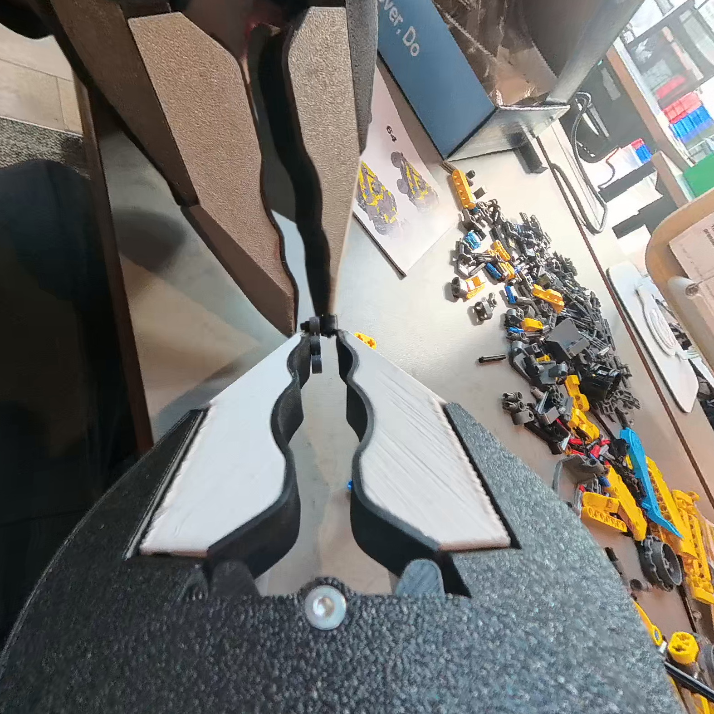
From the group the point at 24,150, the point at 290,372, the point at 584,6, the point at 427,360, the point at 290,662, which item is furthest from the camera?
the point at 24,150

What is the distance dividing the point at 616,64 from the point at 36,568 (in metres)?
2.221

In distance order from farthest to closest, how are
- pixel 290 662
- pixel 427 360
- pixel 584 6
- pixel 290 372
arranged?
pixel 584 6
pixel 427 360
pixel 290 372
pixel 290 662

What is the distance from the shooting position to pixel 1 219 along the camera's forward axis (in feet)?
0.660

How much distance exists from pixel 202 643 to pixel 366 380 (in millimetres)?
73

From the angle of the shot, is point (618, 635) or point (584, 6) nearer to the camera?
point (618, 635)

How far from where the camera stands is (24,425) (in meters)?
0.172

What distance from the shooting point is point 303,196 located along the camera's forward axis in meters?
0.135

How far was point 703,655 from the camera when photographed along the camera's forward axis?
292mm

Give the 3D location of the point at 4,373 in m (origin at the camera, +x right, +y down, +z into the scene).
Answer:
(-0.183, 0.009, 0.173)

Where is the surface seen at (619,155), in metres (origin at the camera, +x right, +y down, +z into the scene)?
(1.229, -0.949, 1.899)

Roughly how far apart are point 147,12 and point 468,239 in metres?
0.271

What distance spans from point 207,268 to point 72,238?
137 millimetres

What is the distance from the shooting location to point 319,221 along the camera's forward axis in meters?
0.133

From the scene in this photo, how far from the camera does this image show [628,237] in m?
1.904

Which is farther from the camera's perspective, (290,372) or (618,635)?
(290,372)

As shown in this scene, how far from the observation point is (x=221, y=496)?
0.226 feet

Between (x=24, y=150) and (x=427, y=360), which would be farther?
(x=24, y=150)

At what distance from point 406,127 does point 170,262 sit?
27.4cm

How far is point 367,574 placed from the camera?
0.154 metres

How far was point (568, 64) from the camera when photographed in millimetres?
353

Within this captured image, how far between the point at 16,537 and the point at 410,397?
19.2 centimetres

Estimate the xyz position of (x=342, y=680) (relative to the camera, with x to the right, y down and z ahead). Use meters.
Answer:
(-0.002, 0.040, 0.043)
